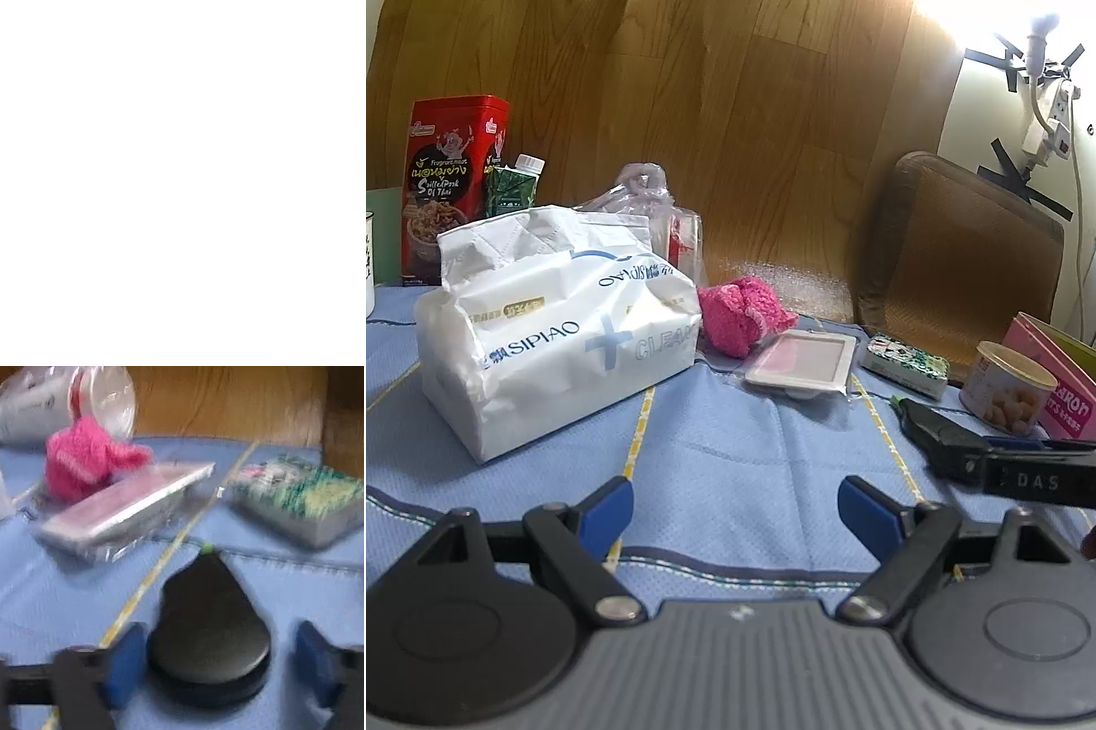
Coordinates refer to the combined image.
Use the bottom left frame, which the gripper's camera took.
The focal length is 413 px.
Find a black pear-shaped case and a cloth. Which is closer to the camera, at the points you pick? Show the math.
Black pear-shaped case: at (210, 637), depth ≈ 15.5 cm
Cloth: at (84, 460), depth ≈ 27.2 cm
Depths: 15.5 < 27.2
Closer to the camera: black pear-shaped case
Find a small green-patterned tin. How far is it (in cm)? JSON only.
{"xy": [301, 499], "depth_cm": 23.2}
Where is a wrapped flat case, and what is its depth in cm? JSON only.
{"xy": [125, 510], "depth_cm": 23.4}
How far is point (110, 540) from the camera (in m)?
0.229
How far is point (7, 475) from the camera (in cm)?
34.9
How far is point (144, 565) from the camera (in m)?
0.225
